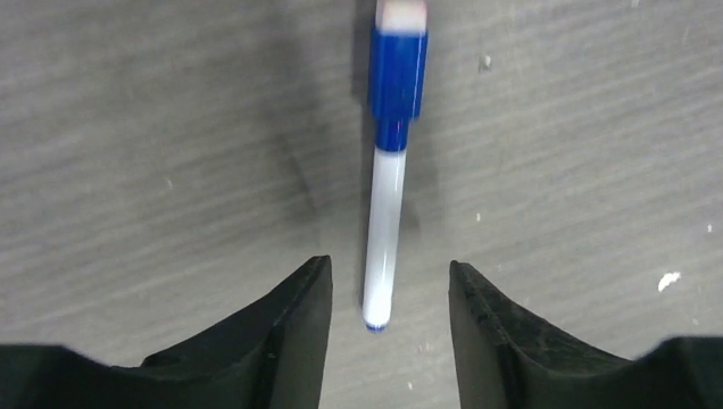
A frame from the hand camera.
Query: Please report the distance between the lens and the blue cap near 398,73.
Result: Maybe 0.125 m.
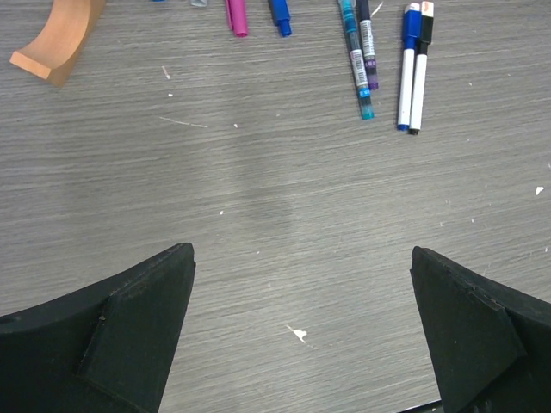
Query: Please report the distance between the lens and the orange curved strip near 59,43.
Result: Maybe 0.281 m.
